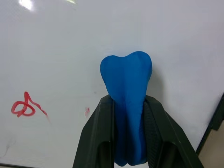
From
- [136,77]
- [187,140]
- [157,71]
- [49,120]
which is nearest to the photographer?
[187,140]

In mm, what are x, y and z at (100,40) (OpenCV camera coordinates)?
(-7, -31, 99)

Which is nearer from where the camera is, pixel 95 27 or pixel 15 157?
pixel 95 27

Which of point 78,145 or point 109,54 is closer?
point 78,145

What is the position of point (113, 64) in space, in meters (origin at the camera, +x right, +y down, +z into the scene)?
(0.002, -0.013, 0.091)

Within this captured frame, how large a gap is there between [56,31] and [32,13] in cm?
1.9

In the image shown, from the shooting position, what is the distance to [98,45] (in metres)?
0.101

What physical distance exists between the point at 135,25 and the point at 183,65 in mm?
47

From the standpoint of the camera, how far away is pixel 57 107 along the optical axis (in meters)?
0.126

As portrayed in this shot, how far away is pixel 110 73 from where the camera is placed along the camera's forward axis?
89 mm

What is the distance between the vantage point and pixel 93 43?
0.100m

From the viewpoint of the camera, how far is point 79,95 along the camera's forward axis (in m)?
0.119

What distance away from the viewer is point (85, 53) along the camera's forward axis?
0.103 m

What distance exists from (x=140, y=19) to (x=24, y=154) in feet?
0.607

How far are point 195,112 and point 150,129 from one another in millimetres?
73

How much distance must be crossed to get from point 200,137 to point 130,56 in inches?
4.23

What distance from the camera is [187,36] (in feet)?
0.311

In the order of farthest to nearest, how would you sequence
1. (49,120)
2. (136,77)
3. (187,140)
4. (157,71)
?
(49,120) → (157,71) → (136,77) → (187,140)

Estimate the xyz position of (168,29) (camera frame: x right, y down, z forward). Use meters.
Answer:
(0.040, -0.037, 0.094)

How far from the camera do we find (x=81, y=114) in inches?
5.02

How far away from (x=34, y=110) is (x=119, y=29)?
0.346 feet

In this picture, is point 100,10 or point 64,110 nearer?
point 100,10

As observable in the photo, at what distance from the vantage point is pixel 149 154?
0.070 metres
